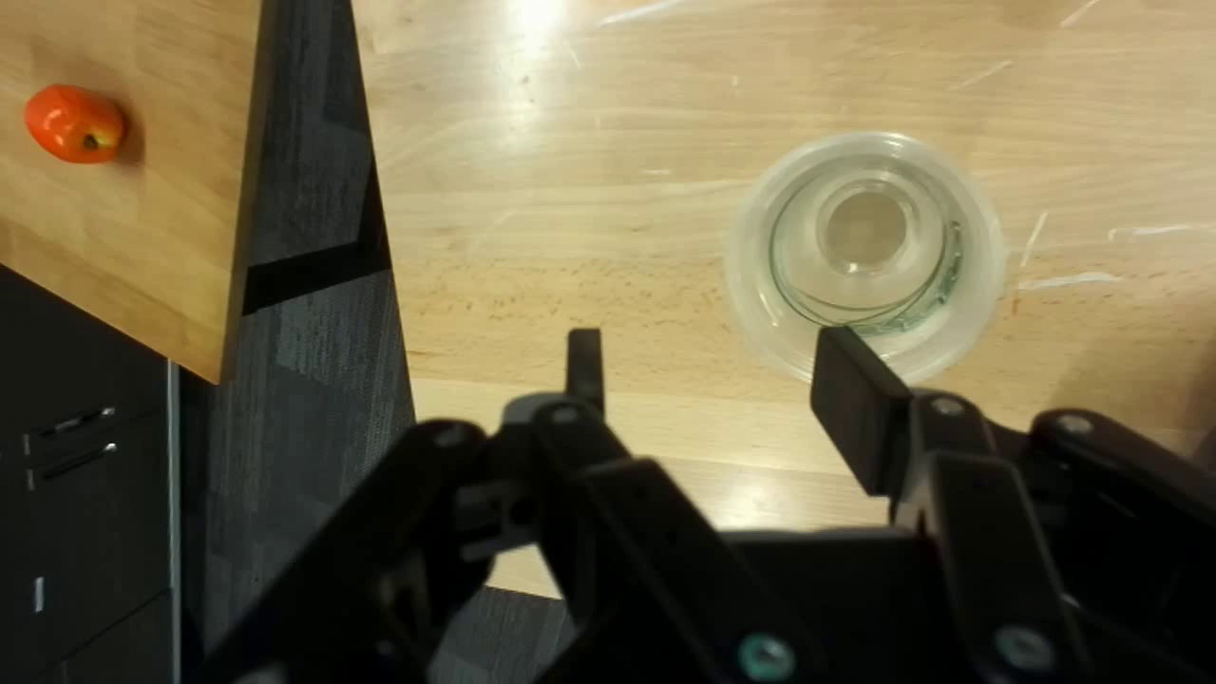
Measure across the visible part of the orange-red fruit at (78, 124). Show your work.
True span ≈ 7.6 cm
Edges: (68, 163), (88, 89)
Span in pixels = sqrt((88 - 68)^2 + (163 - 89)^2) = 77 px
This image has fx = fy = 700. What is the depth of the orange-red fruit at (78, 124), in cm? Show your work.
Depth = focal length * true span / span in pixels = 700 * 7.6 / 77 = 69.1 cm
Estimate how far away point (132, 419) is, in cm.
164.0
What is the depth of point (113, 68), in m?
0.719
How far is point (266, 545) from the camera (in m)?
2.014
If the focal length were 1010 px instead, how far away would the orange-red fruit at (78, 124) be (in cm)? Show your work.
Depth = focal length * true span / span in pixels = 1010 * 7.6 / 77 = 99.7 cm
